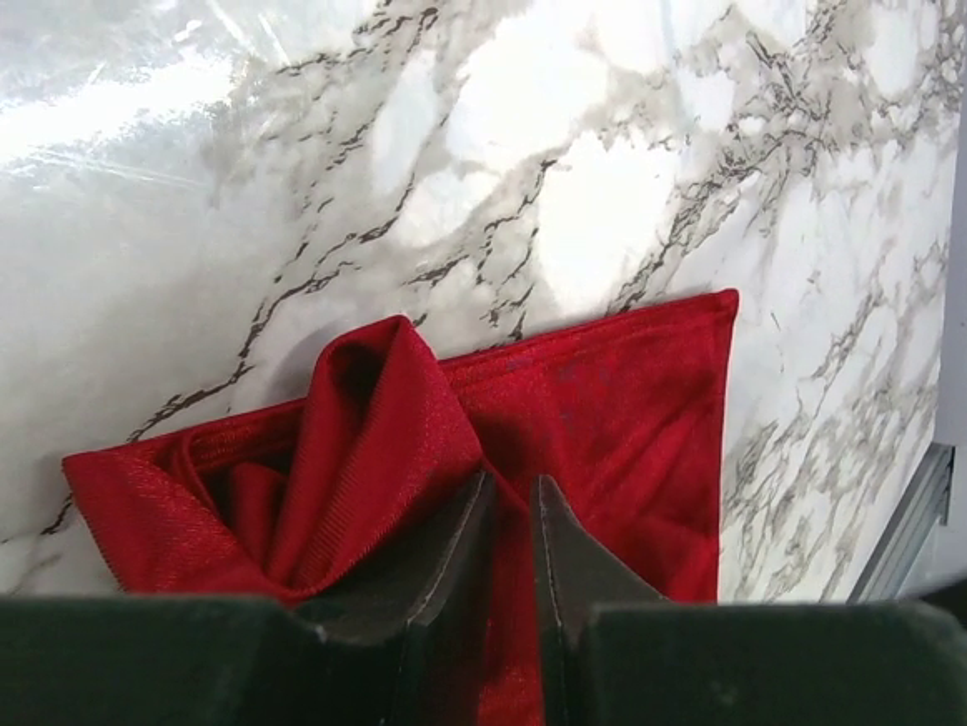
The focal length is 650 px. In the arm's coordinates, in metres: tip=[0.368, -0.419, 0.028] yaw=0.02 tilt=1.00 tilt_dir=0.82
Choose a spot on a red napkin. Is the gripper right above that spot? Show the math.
Red napkin: at (268, 500)
Where the gripper would land: (499, 486)
Offset right in the image ≈ -0.053 m
Offset up in the image ≈ 0.011 m, ignoring height (the point only appears below the landing spot because of the viewpoint)
Image right, in the arm's axes = (cos(yaw), sin(yaw)) = (cos(0.02), sin(0.02)) = (1.000, 0.020)
Image up, in the arm's axes = (-sin(yaw), cos(yaw)) = (-0.020, 1.000)
Move = offset right · image right + offset up · image up = -0.053 · (1.000, 0.020) + 0.011 · (-0.020, 1.000) = (-0.053, 0.010) m
Target = tip + move = (0.368, -0.419) + (-0.053, 0.010) = (0.315, -0.409) m
Length of the move = √((-0.053)² + 0.010²) = 0.054 m
Lined up (within 0.02 m)? 0.054 ≥ 0.02, so no
